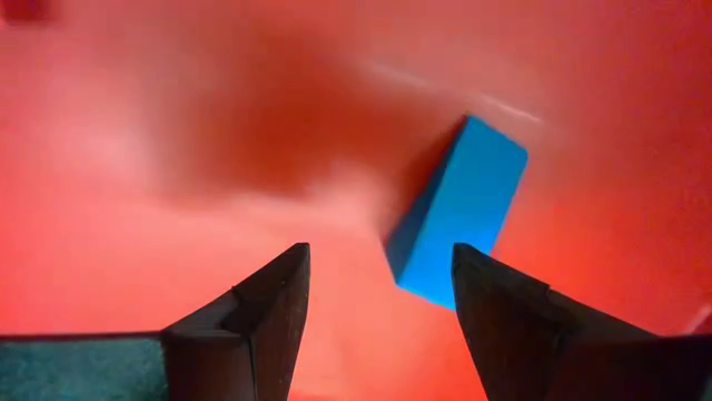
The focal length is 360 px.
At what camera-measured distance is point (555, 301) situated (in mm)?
70

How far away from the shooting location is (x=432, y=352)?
176mm

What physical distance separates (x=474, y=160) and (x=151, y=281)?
0.136 m

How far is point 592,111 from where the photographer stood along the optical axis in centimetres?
13.6

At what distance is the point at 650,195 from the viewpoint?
0.498 feet

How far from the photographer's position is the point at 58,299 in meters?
0.146

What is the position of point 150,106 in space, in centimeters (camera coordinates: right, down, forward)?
(-6.8, -3.1, 12.1)

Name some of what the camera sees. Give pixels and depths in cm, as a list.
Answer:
- blue block (458, 212): 13.3 cm

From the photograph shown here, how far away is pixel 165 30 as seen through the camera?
0.370 feet

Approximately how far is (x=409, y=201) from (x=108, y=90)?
0.112 m

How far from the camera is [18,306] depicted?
0.145 meters

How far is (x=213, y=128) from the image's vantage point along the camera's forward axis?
12.6 centimetres

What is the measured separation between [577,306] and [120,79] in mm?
141

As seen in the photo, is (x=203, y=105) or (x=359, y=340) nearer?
(x=203, y=105)

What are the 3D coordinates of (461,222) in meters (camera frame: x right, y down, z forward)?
(0.040, 0.009, 0.134)

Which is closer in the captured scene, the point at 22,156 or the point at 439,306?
the point at 22,156

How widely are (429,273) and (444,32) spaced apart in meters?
0.083

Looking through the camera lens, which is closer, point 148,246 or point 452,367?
point 148,246
